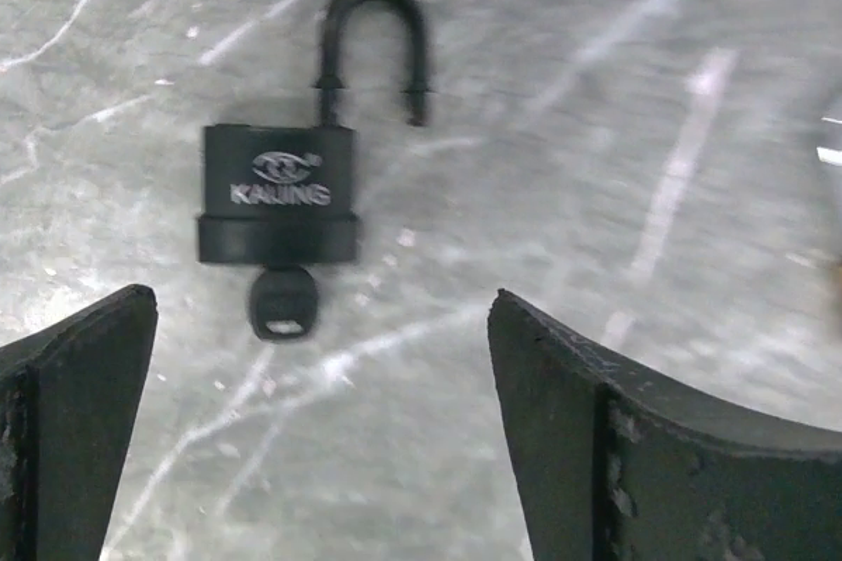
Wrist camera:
If I flick the black KAIJING padlock at pixel (x=279, y=222) sideways toward whichever left-or-right border of the image is closest, does it go right or left?
A: left
B: right
-> A
Compared with the left side of the image, does the right side show more or less of the black KAIJING padlock at pixel (x=279, y=222)?
A: more
B: less
-> B
